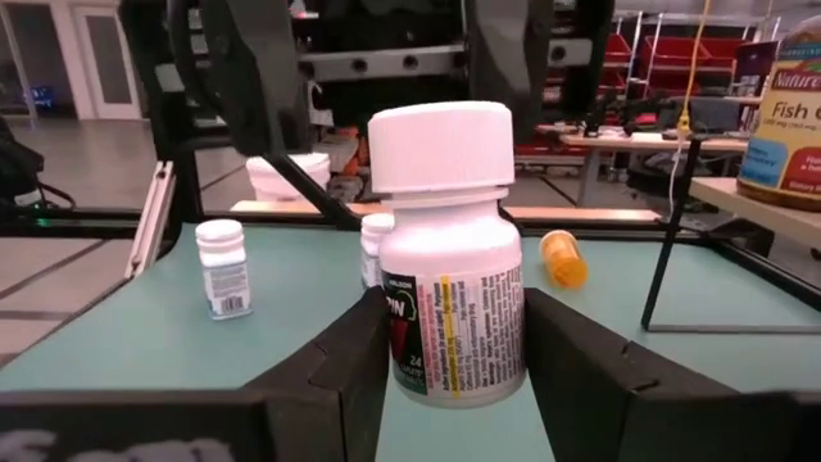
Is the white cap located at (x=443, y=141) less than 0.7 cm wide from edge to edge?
nope
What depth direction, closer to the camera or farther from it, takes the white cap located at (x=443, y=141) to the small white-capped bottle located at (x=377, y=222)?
farther
